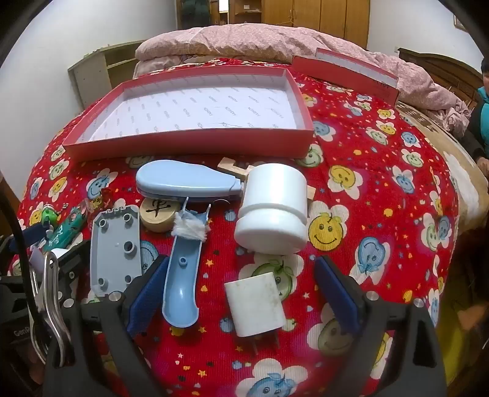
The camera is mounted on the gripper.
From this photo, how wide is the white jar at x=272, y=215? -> 3.5 cm
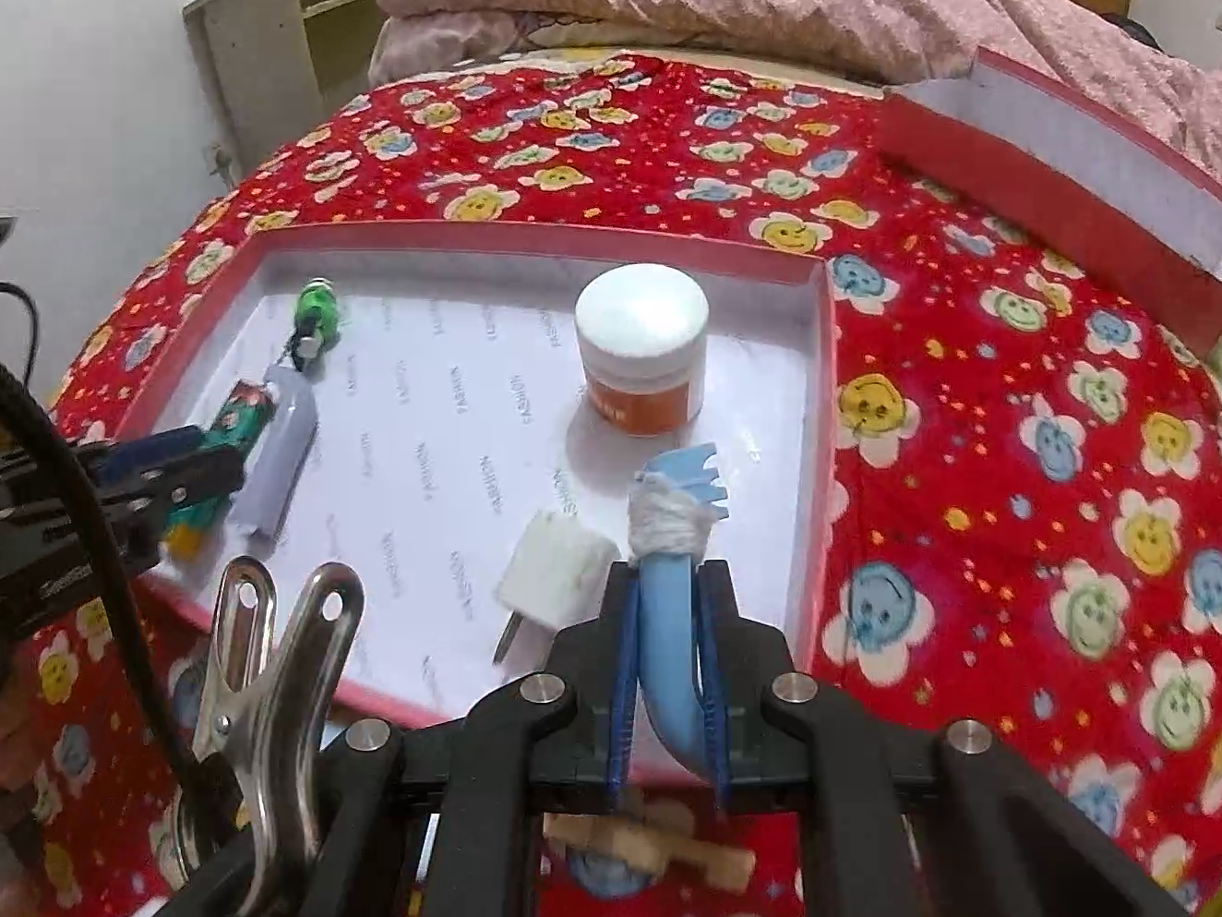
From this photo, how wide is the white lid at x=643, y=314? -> 3.9 cm
